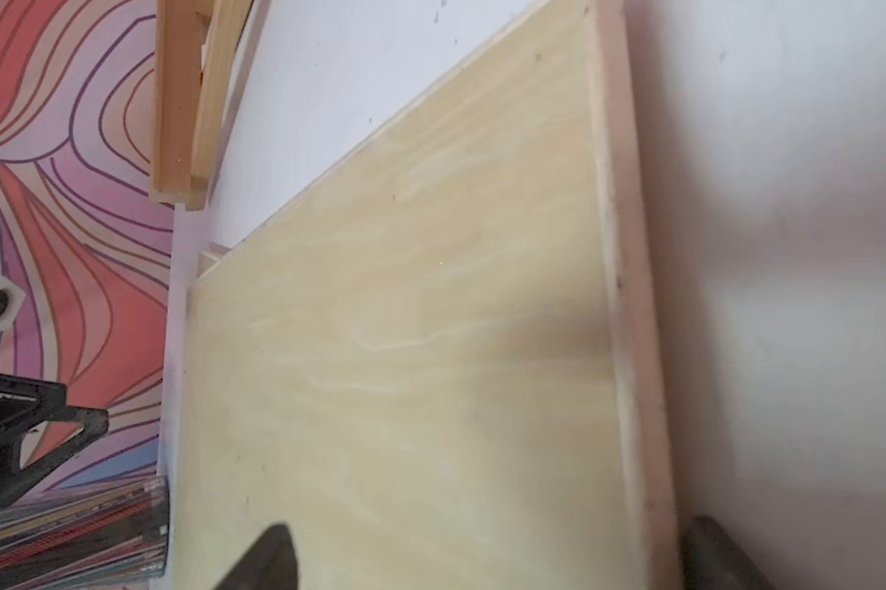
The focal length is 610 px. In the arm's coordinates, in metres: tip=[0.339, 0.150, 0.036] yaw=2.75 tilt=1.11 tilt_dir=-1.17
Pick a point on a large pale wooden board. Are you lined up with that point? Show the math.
Large pale wooden board: at (426, 407)
Where the gripper would land if lowered straight down: (590, 536)
Gap right in the image ≈ -0.053 m
Gap up in the image ≈ 0.017 m
Image right, in the arm's axes = (cos(yaw), sin(yaw)) = (cos(2.75), sin(2.75)) = (-0.924, 0.382)
Image up, in the arm's axes = (-sin(yaw), cos(yaw)) = (-0.382, -0.924)
Move = gap right × image right + gap up × image up = -0.053 × (-0.924, 0.382) + 0.017 × (-0.382, -0.924) = (0.042, -0.036) m
Target = tip + move = (0.339, 0.150) + (0.042, -0.036) = (0.381, 0.114) m
Distance to move = √(0.042² + (-0.036)²) = 0.055 m
Lined up (within 0.02 m)? 0.055 ≥ 0.02, so no
